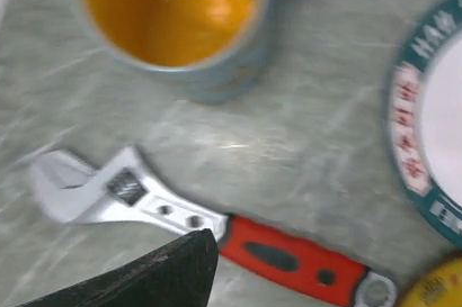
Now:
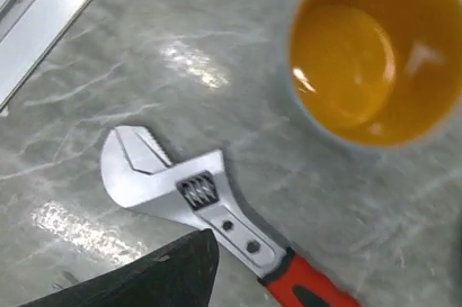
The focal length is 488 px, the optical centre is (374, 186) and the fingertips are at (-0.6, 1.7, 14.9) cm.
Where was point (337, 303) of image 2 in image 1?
[291, 247]
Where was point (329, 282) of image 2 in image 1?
[278, 231]
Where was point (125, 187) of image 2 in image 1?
[62, 205]
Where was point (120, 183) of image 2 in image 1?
[55, 203]
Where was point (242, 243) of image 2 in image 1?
[183, 221]
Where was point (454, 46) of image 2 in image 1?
out of view
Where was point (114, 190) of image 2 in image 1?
[53, 211]
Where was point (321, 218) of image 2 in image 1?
[251, 177]
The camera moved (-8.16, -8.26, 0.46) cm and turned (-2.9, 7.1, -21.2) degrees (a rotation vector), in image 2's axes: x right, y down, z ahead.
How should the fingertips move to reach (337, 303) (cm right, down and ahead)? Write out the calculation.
Match in image 1: (291, 247)
Lens distortion: small
Corrected for the turn = (291, 247) rotated by (2.9, -7.1, 21.2) degrees = (216, 178)
Disparity in y = 178 − 303 = -125 px
Pixels from centre = 178 − 186 = -8 px
Depth = (focal length × move down − pixels from centre × move ahead) ÷ disparity = (488 × (-8.26) − (-8) × 0.46) ÷ (-125) = (-4030.88 − (-3.68)) ÷ (-125) = -4027.2 ÷ (-125) = 32.2 cm
Right of the camera = (x − centre x) × depth ÷ focal length = (337 − 374) × 32.2 ÷ 488 = -2.4 cm
Down from the camera = (y − centre y) × depth ÷ focal length = (303 − 186) × 32.2 ÷ 488 = 7.7 cm
Offset = (right, down, depth) − fingertips = (-2.4, 7.7, 32.2) − (-0.6, 1.7, 14.9) = (-1.8, 6.0, 17.3) cm
Between the fingers? no
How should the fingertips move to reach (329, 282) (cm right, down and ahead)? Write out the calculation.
Match in image 1: (278, 231)
Lens distortion: small
Corrected for the turn = (278, 231) rotated by (2.9, -7.1, 21.2) degrees = (209, 158)
Disparity in y = 158 − 282 = -124 px
Pixels from centre = 158 − 186 = -28 px
Depth = (focal length × move down − pixels from centre × move ahead) ÷ disparity = (488 × (-8.26) − (-28) × 0.46) ÷ (-124) = (-4030.88 − (-12.88)) ÷ (-124) = -4018 ÷ (-124) = 32.4 cm
Right of the camera = (x − centre x) × depth ÷ focal length = (329 − 374) × 32.4 ÷ 488 = -3.0 cm
Down from the camera = (y − centre y) × depth ÷ focal length = (282 − 186) × 32.4 ÷ 488 = 6.4 cm
Offset = (right, down, depth) − fingertips = (-3.0, 6.4, 32.4) − (-0.6, 1.7, 14.9) = (-2.4, 4.7, 17.5) cm
Between the fingers? no
